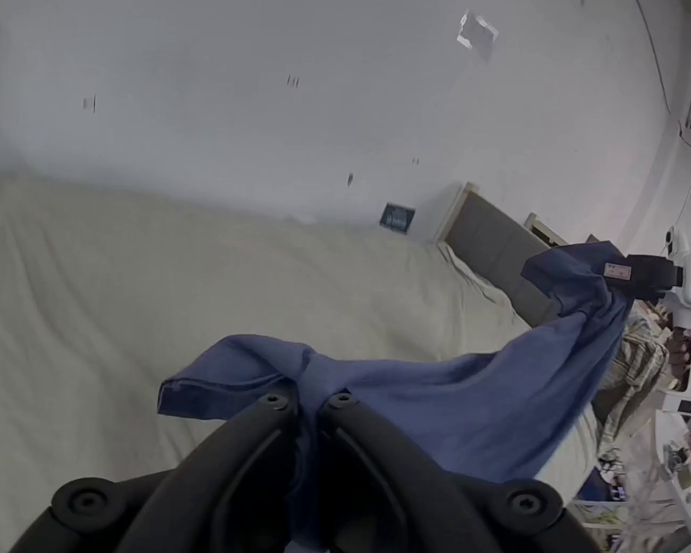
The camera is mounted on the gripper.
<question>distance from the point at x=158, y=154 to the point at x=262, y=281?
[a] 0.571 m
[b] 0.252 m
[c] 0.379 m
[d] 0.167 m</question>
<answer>a</answer>
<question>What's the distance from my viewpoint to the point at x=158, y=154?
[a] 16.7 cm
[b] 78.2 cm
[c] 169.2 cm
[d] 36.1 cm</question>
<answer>b</answer>
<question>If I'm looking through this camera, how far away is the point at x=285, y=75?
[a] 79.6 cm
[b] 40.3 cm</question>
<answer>a</answer>
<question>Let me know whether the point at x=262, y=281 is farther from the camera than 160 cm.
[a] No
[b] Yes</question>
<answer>a</answer>
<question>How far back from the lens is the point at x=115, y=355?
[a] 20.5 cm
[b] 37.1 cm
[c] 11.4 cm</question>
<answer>b</answer>
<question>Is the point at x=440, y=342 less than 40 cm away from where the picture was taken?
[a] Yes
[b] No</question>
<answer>b</answer>
